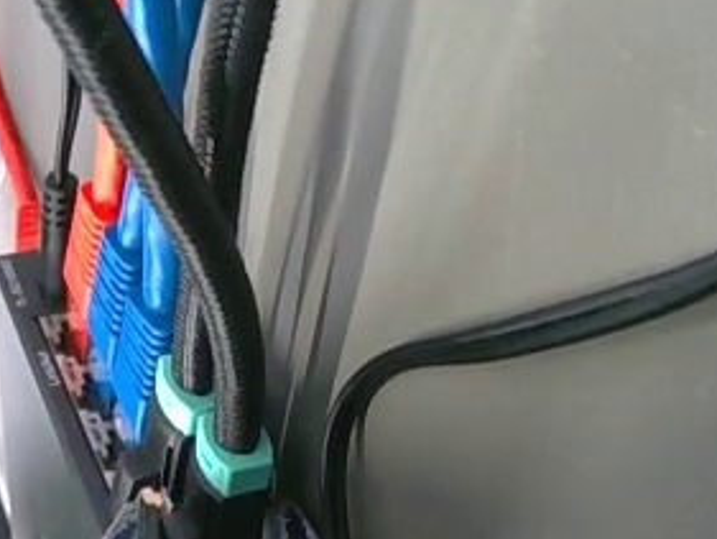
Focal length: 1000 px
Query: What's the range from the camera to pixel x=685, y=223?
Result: around 0.074 m
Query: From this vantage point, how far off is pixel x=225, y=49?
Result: around 0.098 m
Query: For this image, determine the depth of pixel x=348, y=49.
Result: around 0.110 m
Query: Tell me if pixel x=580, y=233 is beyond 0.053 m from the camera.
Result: yes
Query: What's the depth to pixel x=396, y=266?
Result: around 0.108 m
